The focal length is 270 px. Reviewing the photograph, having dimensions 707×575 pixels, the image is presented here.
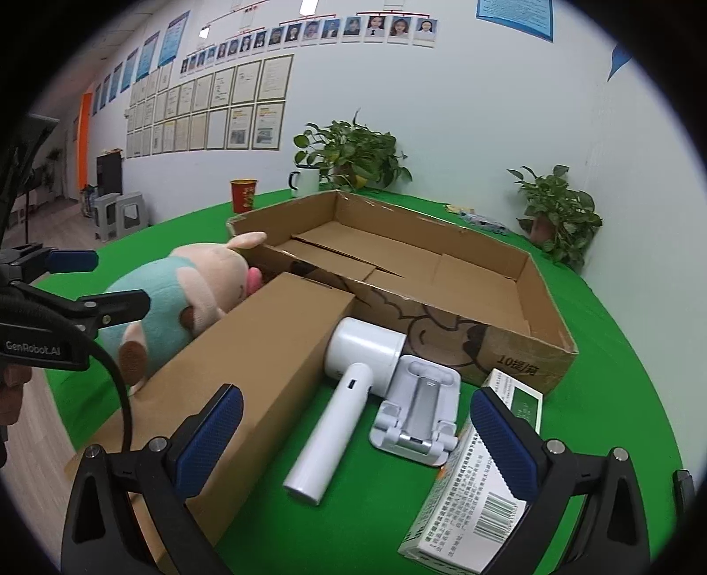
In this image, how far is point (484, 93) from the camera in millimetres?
873

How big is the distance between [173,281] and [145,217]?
3.040 meters

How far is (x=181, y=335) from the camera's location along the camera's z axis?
0.175 meters

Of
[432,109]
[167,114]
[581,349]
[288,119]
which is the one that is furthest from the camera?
[167,114]

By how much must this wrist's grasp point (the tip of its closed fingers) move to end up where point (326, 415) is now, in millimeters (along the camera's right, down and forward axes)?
(-21, 39, 45)

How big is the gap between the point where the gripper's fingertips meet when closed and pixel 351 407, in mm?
62

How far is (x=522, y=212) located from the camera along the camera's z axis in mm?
1087

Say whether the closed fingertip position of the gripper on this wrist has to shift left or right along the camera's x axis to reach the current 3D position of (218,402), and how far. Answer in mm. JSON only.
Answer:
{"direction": "left", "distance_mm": 53}

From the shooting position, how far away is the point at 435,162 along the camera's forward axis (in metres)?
1.145

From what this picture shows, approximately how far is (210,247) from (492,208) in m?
1.286

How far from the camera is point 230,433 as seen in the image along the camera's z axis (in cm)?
9.2

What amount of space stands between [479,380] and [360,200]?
1.525 ft

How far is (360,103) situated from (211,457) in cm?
151.8

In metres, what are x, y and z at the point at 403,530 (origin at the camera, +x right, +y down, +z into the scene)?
(0.032, 0.153, 0.135)

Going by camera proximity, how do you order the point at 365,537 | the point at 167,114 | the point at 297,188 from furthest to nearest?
the point at 167,114 > the point at 297,188 > the point at 365,537

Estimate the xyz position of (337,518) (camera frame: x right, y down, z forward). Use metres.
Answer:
(-0.012, 0.142, 0.139)

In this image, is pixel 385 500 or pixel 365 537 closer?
pixel 365 537

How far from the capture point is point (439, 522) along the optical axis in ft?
0.372

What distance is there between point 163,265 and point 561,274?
102.8 cm

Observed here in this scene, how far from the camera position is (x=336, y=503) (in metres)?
0.149

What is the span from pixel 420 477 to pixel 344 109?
5.035 feet

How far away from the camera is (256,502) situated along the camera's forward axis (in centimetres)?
13.8

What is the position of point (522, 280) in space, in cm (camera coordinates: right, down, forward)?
(33.1, -4.9, 46.8)

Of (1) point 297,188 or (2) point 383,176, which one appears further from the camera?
(2) point 383,176

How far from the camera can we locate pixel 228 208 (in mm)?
679

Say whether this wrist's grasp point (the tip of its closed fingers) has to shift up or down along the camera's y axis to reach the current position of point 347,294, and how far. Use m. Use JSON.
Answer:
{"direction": "up", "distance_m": 0.046}

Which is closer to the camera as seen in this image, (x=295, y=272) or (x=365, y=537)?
(x=365, y=537)
